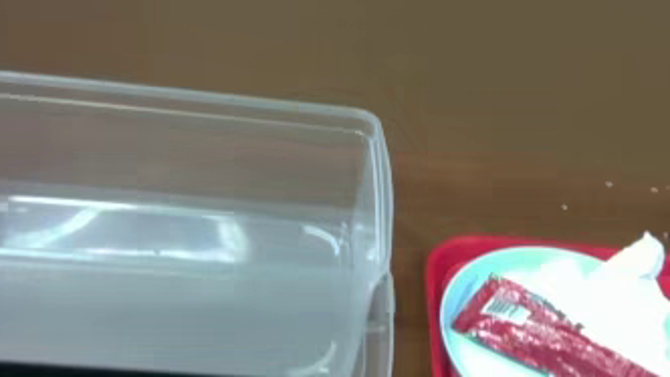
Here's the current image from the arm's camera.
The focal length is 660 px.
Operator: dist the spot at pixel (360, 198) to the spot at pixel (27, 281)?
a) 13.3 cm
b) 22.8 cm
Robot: b) 22.8 cm
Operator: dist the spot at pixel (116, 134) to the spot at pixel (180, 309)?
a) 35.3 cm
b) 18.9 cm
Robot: b) 18.9 cm
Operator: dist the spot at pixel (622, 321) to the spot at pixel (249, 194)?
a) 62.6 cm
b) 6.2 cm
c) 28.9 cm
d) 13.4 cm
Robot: c) 28.9 cm
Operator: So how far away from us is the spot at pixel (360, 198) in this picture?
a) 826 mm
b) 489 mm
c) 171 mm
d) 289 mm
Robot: b) 489 mm
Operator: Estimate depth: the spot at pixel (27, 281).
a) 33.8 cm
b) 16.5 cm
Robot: a) 33.8 cm
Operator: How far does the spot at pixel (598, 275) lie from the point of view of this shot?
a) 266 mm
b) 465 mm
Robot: b) 465 mm
